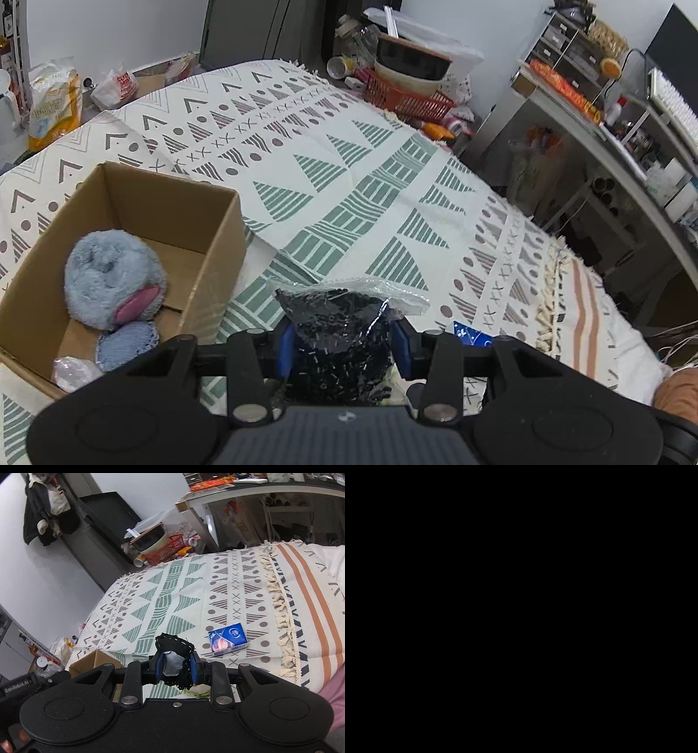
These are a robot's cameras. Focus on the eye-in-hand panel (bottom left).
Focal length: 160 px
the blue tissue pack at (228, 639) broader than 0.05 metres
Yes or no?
Yes
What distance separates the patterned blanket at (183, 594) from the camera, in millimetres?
I'd estimate 471 millimetres.
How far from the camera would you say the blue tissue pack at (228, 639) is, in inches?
It's about 11.7 inches away.
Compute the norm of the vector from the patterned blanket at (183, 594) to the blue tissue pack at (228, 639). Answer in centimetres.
I get 21.9 centimetres.
